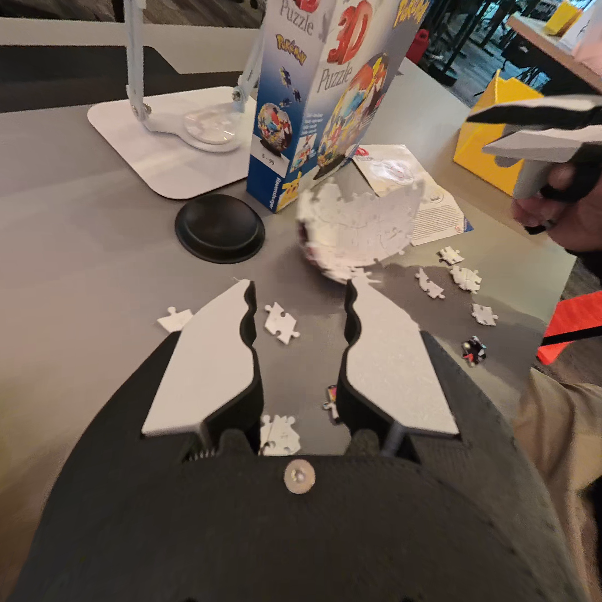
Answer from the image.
**Which is the more distant of the blue puzzle box located at (312, 130) and the leaflet located at (433, 208)?**
The more distant is the leaflet.

**What's the as-the-crow-flies distance from the partly built puzzle ball located at (355, 231) to the leaflet located at (433, 208) in centimetres? Round it.**
Straight line: 20 centimetres.

**Is the spot at pixel (43, 422) in front of the black ball stand located at (219, 228), as seen from the camera? True or false?**
True

**Tell me the distance from the viewpoint to the partly built puzzle ball located at (355, 231). In centimetres, please. Round it.**
I'd say 28 centimetres.

**I need to know: is the spot at pixel (348, 200) nearer the camera than the grey table located at (65, 260) is? True or false?**
False

**Of the spot at pixel (248, 360) and the spot at pixel (166, 117), which lies nearer to the camera?**
The spot at pixel (248, 360) is nearer.

**From where this photo was taken, how far away is the spot at pixel (311, 246) in centimetres? Round it.**
Maybe 26 centimetres.

**Tell me the distance between the camera and the spot at pixel (14, 4). In centimetres, please. Round it.**
It's roughly 127 centimetres from the lens.

